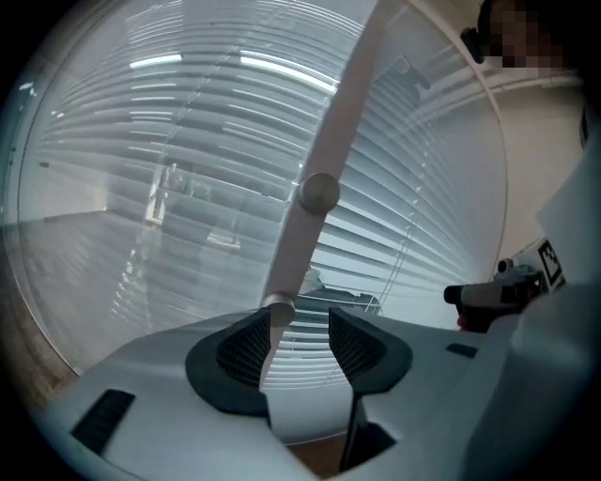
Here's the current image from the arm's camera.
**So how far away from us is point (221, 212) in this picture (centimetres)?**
13.4 cm

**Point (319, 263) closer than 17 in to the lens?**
yes

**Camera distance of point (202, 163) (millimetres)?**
117 mm

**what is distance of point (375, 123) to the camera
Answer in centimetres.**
15.8 cm

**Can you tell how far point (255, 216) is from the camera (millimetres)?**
144 mm

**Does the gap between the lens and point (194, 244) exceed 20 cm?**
no

